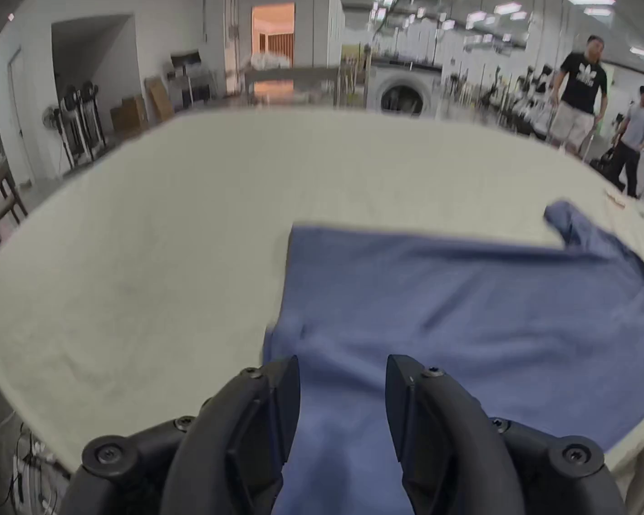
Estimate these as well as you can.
Q: Let me know the depth of the surface at x=152, y=106.
A: Estimated at 3843 mm.
Q: Which lies at the greater depth: the surface at x=518, y=230 or the surface at x=196, y=278?
A: It's the surface at x=518, y=230.
Q: Need depth of the surface at x=305, y=114 from the camera.
A: Approximately 853 mm.
Q: Estimate depth: the surface at x=406, y=92.
A: It's 1696 mm away.
